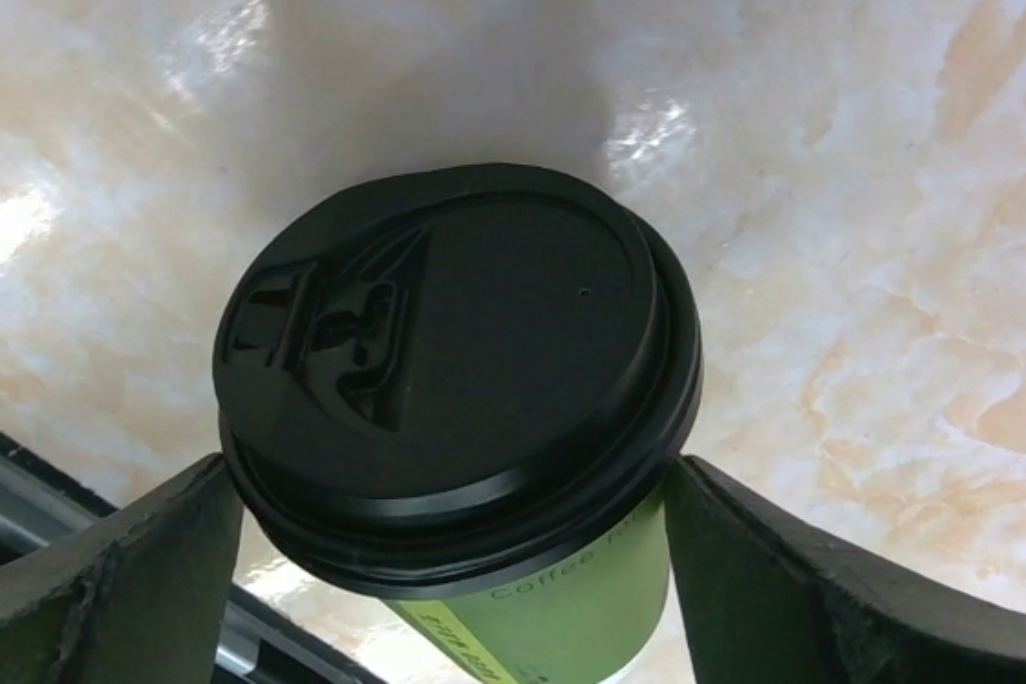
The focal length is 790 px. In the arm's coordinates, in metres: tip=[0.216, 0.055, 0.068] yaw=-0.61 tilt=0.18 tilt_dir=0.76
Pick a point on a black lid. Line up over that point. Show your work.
Black lid: pixel (458, 357)
Where the gripper would land: (451, 473)
Gap right in the picture: about 0.002 m
Gap up in the picture: about 0.029 m
Picture right, in the arm's axes = (cos(yaw), sin(yaw)) = (cos(-0.61), sin(-0.61)) = (0.820, -0.573)
Picture up, in the arm's axes = (-sin(yaw), cos(yaw)) = (0.573, 0.820)
Move = gap right * picture right + gap up * picture up = 0.002 * (0.820, -0.573) + 0.029 * (0.573, 0.820) = (0.018, 0.023) m
New position = tip + move = (0.216, 0.055) + (0.018, 0.023) = (0.234, 0.078) m
Distance to move = sqrt(0.018^2 + 0.023^2) = 0.029 m
Already lined up (within 0.02 m)? 0.029 >= 0.02, so no
